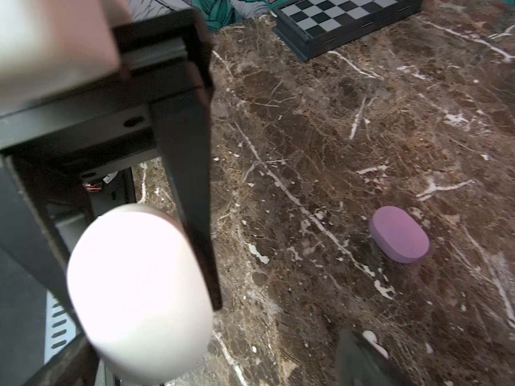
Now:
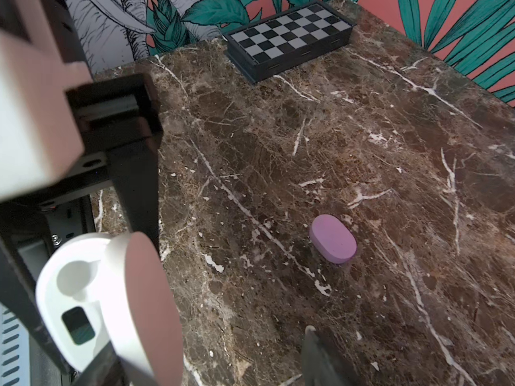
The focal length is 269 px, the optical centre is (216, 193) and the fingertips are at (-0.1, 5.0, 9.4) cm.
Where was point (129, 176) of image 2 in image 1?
[178, 135]
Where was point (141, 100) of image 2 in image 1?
[190, 43]
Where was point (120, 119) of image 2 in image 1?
[166, 66]
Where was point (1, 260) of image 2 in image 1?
[35, 230]
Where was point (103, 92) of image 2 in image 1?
[148, 32]
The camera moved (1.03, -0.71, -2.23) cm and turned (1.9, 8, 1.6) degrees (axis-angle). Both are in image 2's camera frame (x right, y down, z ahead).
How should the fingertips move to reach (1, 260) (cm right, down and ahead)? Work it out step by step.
In image 1: (35, 230)
Lens distortion: small
Without the rotation = (35, 230) rotated by (-1.9, -8, -1.6) degrees = (-26, 250)
Parallax in x = -26 - 1 = -27 px
Pixels from centre = -26 - 216 = -242 px
Depth = (focal length * move right - pixels from centre * move ahead) / parallax = (269 * 1.03 - (-242) * (-2.23)) / (-27) = (277.07 - 539.66) / (-27) = -262.59 / (-27) = 9.7 cm
Right of the camera = (x - centre x) * depth / focal length = (1 - 216) * 9.7 / 269 = -7.8 cm
Down from the camera = (y - centre y) * depth / focal length = (260 - 193) * 9.7 / 269 = 2.4 cm
Offset = (right, down, depth) - fingertips = (-7.8, 2.4, 9.7) - (-0.1, 5.0, 9.4) = (-7.7, -2.6, 0.3) cm
Between the fingers? no
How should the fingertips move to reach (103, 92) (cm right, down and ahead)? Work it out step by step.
In image 1: (148, 32)
Lens distortion: small
Without the rotation = (148, 32) rotated by (-1.9, -8, -1.6) degrees = (104, 39)
Parallax in y = 39 - 92 = -53 px
Pixels from centre = 39 - 193 = -154 px
Depth = (focal length * move down - pixels from centre * move ahead) / parallax = (269 * (-0.71) - (-154) * (-2.23)) / (-53) = (-190.99 - 343.42) / (-53) = -534.41 / (-53) = 10.1 cm
Right of the camera ~ -4.2 cm
Down from the camera ~ -3.6 cm
Offset = (right, down, depth) - fingertips = (-4.2, -3.6, 10.1) - (-0.1, 5.0, 9.4) = (-4.1, -8.6, 0.7) cm
Between the fingers? no
